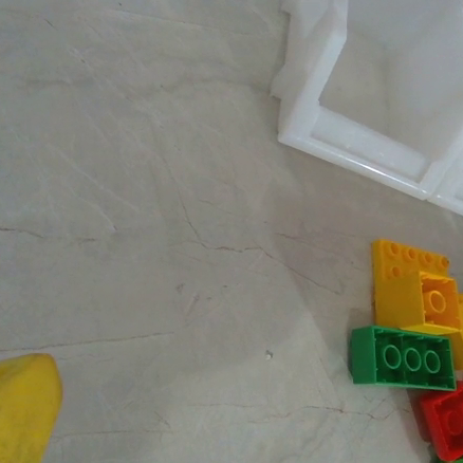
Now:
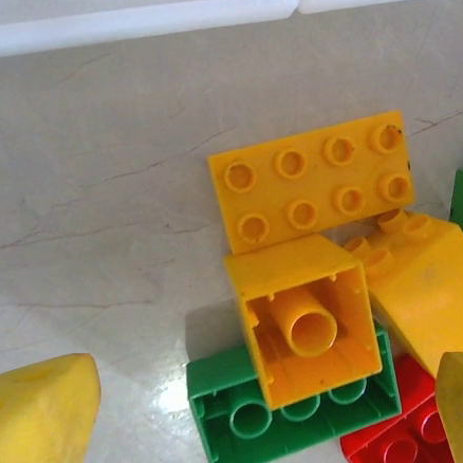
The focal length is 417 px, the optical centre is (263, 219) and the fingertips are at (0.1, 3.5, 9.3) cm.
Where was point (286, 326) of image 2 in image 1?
[429, 293]
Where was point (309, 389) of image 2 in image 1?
[437, 325]
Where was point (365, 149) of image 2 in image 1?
[436, 262]
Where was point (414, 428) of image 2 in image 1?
[459, 410]
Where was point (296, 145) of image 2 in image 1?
[413, 248]
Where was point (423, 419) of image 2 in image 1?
out of view
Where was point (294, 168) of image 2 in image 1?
[412, 256]
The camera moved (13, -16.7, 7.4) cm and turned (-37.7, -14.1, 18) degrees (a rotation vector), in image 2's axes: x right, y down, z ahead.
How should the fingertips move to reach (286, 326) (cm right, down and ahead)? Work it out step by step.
In image 1: (429, 293)
Lens distortion: small
With the camera's turn undone = (429, 293) rotated by (37.7, 14.1, -18) degrees = (578, -110)
Disparity in y = -110 - 326 = -436 px
Pixels from centre = -110 - 219 = -329 px
Depth = (focal length * move down - pixels from centre * move ahead) / disparity = (417 * (-16.7) - (-329) * 7.4) / (-436) = (-6963.9 - (-2434.6)) / (-436) = -4529.3 / (-436) = 10.4 cm
Right of the camera = (x - centre x) * depth / focal length = (286 - 263) * 10.4 / 417 = 0.6 cm
Down from the camera = (y - centre y) * depth / focal length = (326 - 219) * 10.4 / 417 = 2.7 cm
From the fingertips = (right, down, depth) - fingertips = (0.6, 2.7, 10.4) - (0.1, 3.5, 9.3) = (0.5, -0.8, 1.1) cm
Between the fingers? maybe
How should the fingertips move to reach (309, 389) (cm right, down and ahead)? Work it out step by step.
In image 1: (437, 325)
Lens distortion: small
With the camera's turn undone = (437, 325) rotated by (37.7, 14.1, -18) degrees = (587, -66)
Disparity in y = -66 - 389 = -455 px
Pixels from centre = -66 - 219 = -285 px
Depth = (focal length * move down - pixels from centre * move ahead) / disparity = (417 * (-16.7) - (-285) * 7.4) / (-455) = (-6963.9 - (-2109)) / (-455) = -4854.9 / (-455) = 10.7 cm
Right of the camera = (x - centre x) * depth / focal length = (309 - 263) * 10.7 / 417 = 1.2 cm
Down from the camera = (y - centre y) * depth / focal length = (389 - 219) * 10.7 / 417 = 4.4 cm
From the fingertips = (right, down, depth) - fingertips = (1.2, 4.4, 10.7) - (0.1, 3.5, 9.3) = (1.1, 0.9, 1.4) cm
Between the fingers? maybe
